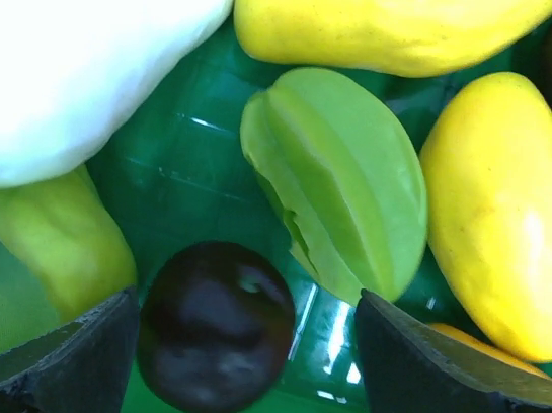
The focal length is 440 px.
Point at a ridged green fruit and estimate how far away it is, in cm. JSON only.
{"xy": [337, 177], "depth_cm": 14.3}
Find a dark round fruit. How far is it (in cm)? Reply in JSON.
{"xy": [215, 324], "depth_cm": 13.7}
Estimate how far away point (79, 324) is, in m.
0.107
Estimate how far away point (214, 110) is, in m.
0.193
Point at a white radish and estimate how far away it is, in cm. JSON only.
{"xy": [57, 71], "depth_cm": 11.5}
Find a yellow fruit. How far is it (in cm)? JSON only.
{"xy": [514, 213], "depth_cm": 15.2}
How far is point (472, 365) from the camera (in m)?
0.086
